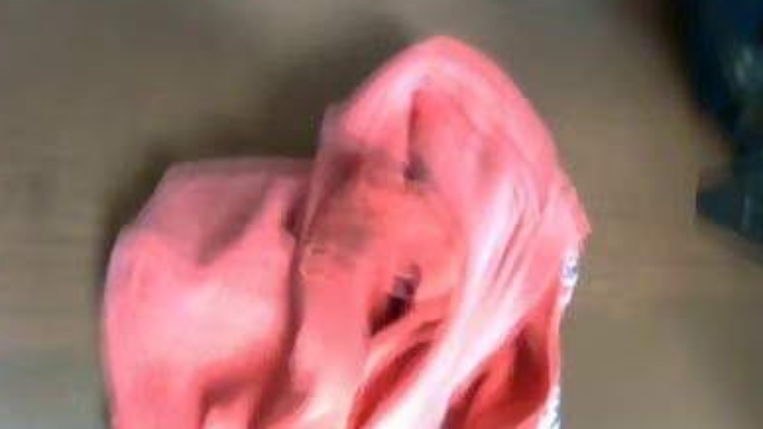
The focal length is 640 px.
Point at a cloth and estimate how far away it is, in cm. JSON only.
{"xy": [337, 292], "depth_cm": 24.1}
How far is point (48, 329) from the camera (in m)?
0.258
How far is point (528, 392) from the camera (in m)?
0.268
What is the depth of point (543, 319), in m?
0.265
